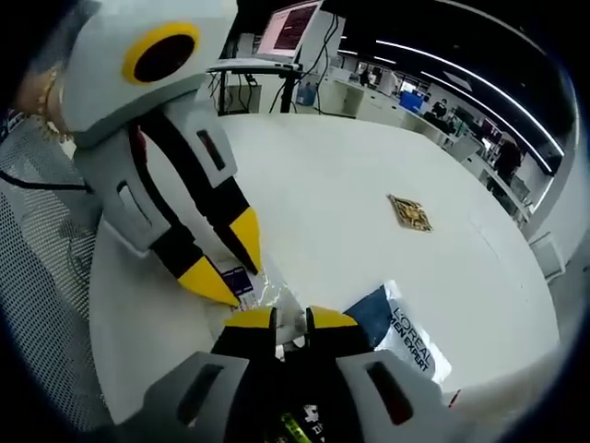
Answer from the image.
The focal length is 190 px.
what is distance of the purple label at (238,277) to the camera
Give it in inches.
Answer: 5.5 inches
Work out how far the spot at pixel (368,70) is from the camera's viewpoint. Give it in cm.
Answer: 356.1 centimetres
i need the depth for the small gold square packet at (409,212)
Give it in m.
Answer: 0.240 metres
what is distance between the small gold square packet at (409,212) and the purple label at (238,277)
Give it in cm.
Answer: 23.6 centimetres
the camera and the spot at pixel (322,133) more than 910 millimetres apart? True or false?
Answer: false
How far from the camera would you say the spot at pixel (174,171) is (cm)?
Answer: 21.6 centimetres
